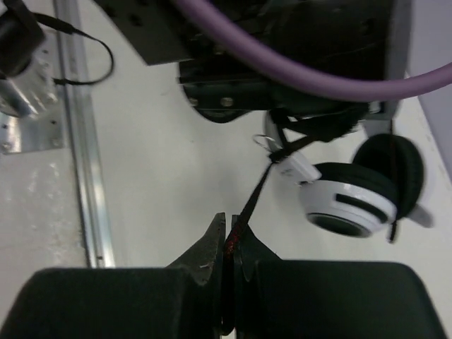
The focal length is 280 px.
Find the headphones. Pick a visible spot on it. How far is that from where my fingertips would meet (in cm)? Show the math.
Where the fingertips would meet: pixel (225, 215), depth ≈ 14.9 cm
Headphones: pixel (355, 199), depth ≈ 27.9 cm
Ahead = object depth − fingertip depth = 27.9 − 14.9 = 13.0 cm
Right of the fingertips ≈ 12.9 cm
Down from the fingertips ≈ 0.5 cm
Straight-line distance = √(ahead² + right² + down²) = √(13.0² + 12.9² + 0.5²) = 18.3 cm
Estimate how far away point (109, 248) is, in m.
0.391
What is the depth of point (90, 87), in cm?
44.2
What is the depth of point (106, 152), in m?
0.424
